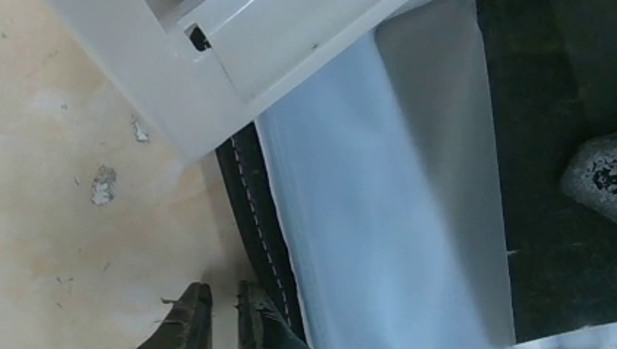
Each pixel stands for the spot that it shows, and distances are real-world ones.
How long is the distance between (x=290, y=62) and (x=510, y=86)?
6.2 cm

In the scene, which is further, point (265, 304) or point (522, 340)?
point (522, 340)

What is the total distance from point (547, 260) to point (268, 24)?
3.68 inches

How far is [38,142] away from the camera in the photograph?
136mm

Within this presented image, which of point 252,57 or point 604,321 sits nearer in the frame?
point 252,57

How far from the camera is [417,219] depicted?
0.15 metres

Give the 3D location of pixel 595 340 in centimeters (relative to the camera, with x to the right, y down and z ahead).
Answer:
(7.0, 4.1, 16.3)

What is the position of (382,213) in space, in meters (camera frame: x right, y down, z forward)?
(0.017, 0.010, 0.153)

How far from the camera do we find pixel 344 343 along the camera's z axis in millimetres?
154

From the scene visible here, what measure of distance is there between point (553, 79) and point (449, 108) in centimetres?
2.2

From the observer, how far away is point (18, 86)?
133 mm

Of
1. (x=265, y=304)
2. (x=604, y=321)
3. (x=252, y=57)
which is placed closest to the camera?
(x=252, y=57)

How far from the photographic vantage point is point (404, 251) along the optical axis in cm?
15.6

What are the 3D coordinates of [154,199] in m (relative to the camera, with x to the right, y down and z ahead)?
(-0.036, 0.006, 0.143)

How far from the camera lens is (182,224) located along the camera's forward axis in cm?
14.5

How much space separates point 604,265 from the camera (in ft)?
0.51

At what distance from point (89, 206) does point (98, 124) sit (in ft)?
0.06

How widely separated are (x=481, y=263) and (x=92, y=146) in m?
0.10

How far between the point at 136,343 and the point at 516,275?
0.10 meters

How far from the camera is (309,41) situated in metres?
0.11

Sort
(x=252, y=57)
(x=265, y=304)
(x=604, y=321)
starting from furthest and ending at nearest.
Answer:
(x=604, y=321) → (x=265, y=304) → (x=252, y=57)

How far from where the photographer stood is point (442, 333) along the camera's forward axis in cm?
16.0

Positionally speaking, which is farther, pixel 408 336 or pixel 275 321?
pixel 408 336
